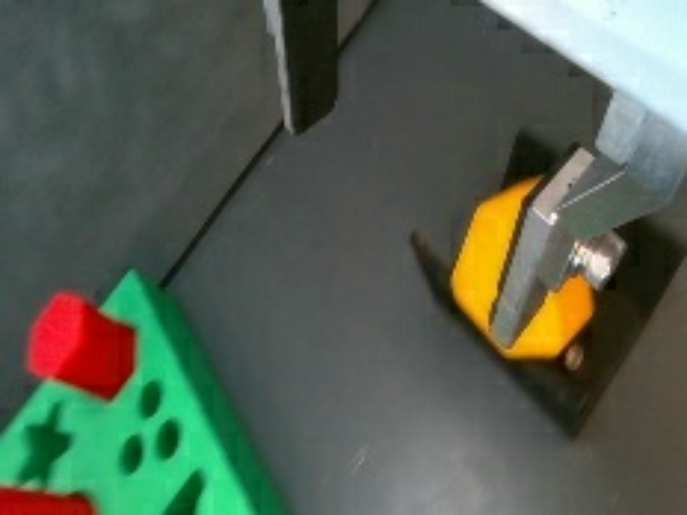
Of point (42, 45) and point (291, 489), point (291, 489) is lower.
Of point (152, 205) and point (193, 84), point (152, 205) is lower.
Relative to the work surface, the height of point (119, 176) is 0.063 m.
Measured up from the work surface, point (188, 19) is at 0.086 m.
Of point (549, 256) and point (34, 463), point (549, 256) is higher.
